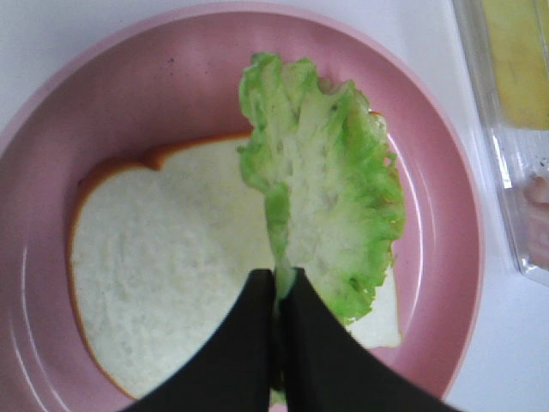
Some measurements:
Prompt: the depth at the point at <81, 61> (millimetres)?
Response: It's about 129 millimetres away.

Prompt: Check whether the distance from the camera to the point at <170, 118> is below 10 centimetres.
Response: No.

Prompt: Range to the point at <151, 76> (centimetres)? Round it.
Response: 15 centimetres.

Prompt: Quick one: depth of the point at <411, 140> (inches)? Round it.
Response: I'd say 8 inches.

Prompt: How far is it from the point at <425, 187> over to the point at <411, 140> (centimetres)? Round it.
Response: Approximately 3 centimetres.

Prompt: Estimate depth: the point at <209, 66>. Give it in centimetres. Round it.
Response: It's about 16 centimetres away.

